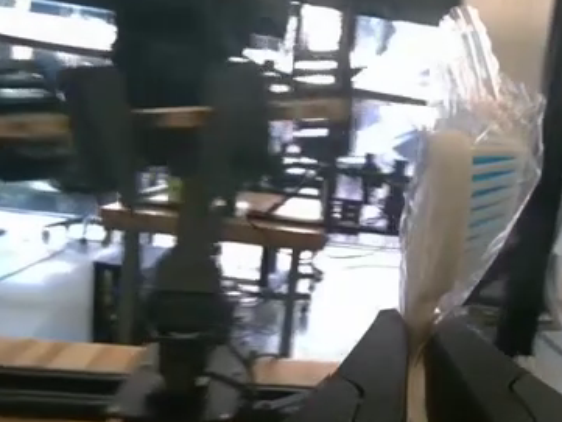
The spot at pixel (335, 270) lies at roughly 3.95 meters from the camera.
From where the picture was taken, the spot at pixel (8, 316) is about 2.95 meters away.
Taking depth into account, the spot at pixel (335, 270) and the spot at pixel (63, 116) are 3.76 meters apart.
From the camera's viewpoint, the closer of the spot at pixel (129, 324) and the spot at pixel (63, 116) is the spot at pixel (63, 116).
